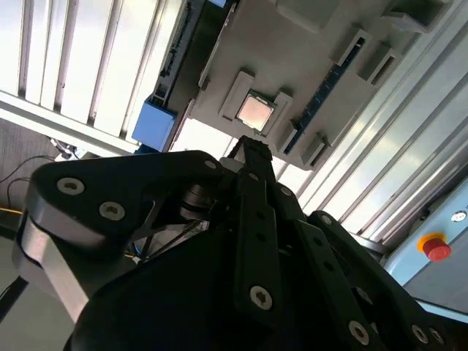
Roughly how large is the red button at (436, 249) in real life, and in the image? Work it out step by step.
Real span ≈ 2.7 cm
Opposite edges: (428, 258), (444, 242)
Span in the image = √((444 − 428)² + (258 − 242)²) = 23 px
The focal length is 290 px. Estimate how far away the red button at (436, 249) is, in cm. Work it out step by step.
Depth = focal length × real span / span in the image = 290 × 2.7 / 23 = 34.0 cm
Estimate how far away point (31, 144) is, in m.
1.32
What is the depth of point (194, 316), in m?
0.06
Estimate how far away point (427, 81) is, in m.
0.31
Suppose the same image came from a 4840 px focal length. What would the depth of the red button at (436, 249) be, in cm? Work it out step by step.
Depth = focal length × real span / span in the image = 4840 × 2.7 / 23 = 568.2 cm
